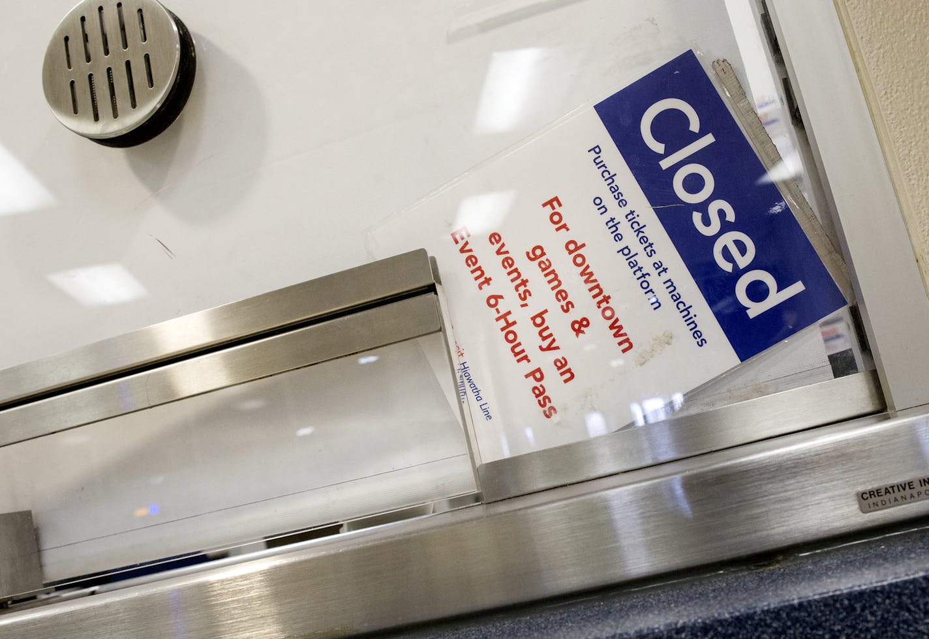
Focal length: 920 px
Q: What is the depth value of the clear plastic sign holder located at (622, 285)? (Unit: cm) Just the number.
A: 67.1
